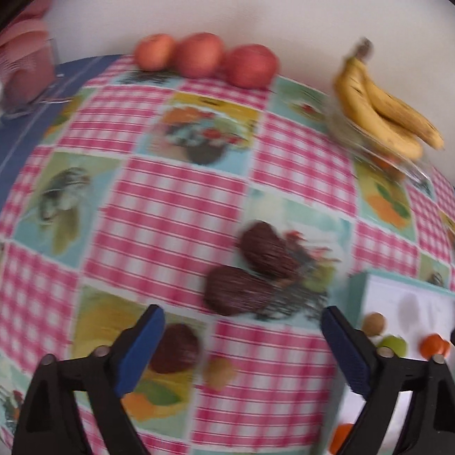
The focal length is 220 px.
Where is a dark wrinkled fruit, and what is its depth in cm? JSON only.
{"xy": [232, 291], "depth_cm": 14.2}
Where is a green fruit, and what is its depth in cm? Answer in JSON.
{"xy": [391, 342], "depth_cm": 14.6}
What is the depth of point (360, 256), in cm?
20.0
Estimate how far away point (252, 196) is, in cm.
19.1
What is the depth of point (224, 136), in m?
0.204
